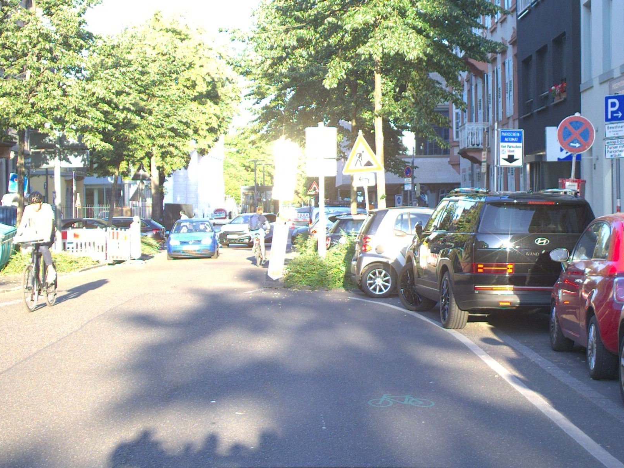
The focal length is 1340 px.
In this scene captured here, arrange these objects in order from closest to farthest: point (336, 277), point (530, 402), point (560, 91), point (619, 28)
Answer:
1. point (530, 402)
2. point (336, 277)
3. point (619, 28)
4. point (560, 91)

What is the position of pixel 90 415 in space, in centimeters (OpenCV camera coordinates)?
(-166, 134, 1000)

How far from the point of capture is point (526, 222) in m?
15.7

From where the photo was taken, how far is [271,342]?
15360 millimetres

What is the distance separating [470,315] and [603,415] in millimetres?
6288

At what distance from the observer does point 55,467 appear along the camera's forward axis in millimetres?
8044

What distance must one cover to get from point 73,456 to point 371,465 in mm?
1873

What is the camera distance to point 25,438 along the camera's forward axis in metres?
9.06

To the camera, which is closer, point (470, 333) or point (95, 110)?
point (470, 333)

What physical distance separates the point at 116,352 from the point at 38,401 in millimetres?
3603

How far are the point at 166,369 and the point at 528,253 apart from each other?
198 inches

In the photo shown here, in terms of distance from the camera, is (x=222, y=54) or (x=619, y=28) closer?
(x=619, y=28)

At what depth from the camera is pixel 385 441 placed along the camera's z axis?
29.2ft

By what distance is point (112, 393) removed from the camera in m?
11.2

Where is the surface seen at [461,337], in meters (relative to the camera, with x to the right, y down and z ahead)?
(1.78, 1.23, 15.93)

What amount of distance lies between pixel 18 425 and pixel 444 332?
7.92 m

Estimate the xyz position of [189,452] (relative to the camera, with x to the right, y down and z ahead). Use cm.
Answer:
(-78, 138, 849)

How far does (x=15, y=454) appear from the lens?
8.42m

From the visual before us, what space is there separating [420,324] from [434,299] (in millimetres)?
1482

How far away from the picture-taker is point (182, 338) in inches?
620

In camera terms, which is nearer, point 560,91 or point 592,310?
point 592,310

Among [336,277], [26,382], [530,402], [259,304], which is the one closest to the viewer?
[530,402]

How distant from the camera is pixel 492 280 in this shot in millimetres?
15761
